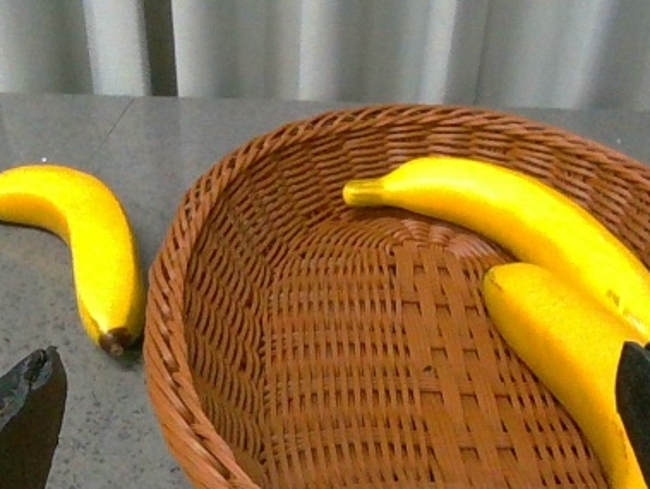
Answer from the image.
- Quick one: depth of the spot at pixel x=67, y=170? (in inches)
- 15.9 inches
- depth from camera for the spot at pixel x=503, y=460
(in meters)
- 0.273 meters
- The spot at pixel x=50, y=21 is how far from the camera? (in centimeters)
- 61.2 centimeters
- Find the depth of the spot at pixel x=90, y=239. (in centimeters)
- 34.1 centimeters
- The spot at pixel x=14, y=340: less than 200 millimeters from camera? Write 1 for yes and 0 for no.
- 0
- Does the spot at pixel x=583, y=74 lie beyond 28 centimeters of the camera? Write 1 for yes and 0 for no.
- 1
